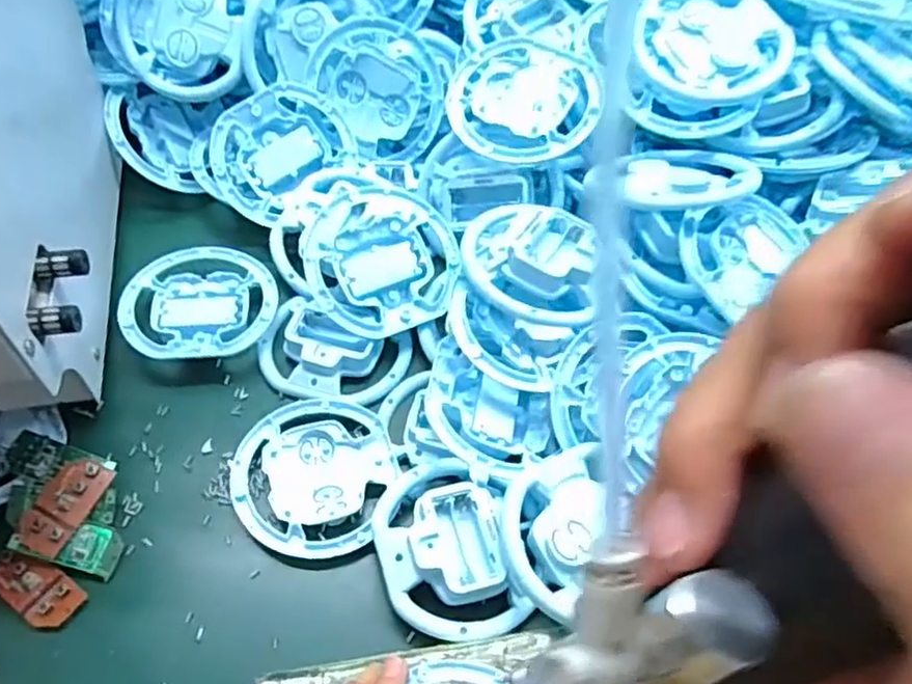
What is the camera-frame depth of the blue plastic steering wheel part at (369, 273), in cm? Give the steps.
Edge pixels: (300, 257), (458, 257)
Physical span across the view: about 11.0 cm
Span in the image = 458 - 300 = 158 px
Focal length: about 700 px
Depth = focal length * physical span / span in the image = 700 * 11.0 / 158 = 48.7 cm
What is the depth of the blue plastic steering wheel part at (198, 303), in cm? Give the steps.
Edge pixels: (118, 302), (279, 302)
Physical span across the view: about 11.3 cm
Span in the image = 279 - 118 = 161 px
Depth = focal length * physical span / span in the image = 700 * 11.3 / 161 = 49.1 cm
